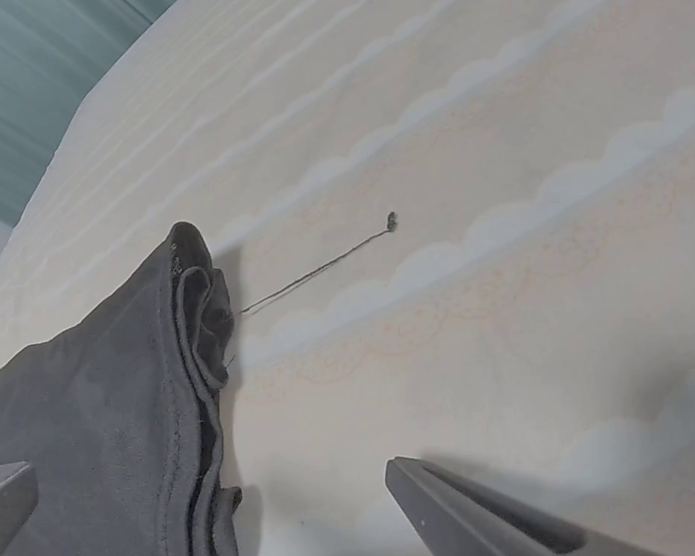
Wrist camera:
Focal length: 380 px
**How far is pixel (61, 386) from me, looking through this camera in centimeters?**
18.4 centimetres

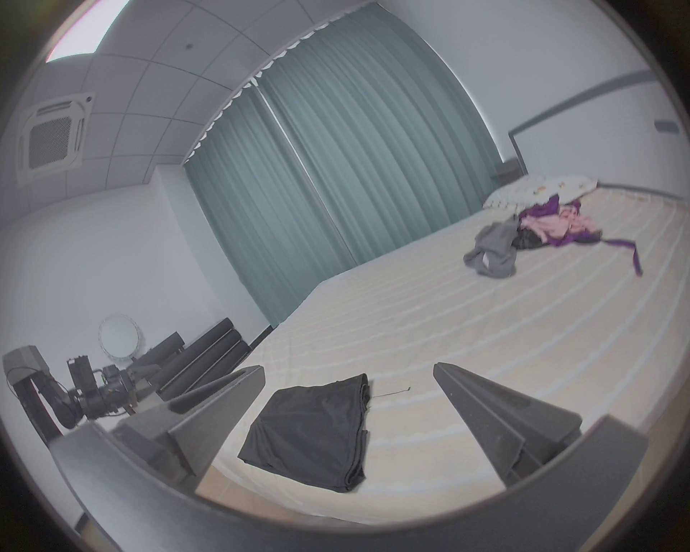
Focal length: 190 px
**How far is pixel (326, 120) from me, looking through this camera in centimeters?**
143.5 centimetres

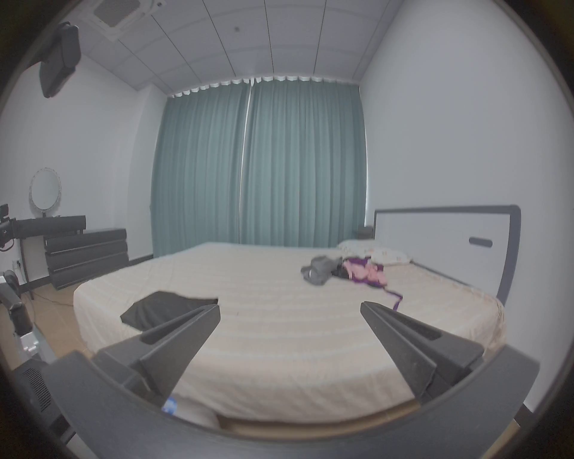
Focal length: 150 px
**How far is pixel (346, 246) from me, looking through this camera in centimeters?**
150.7 centimetres

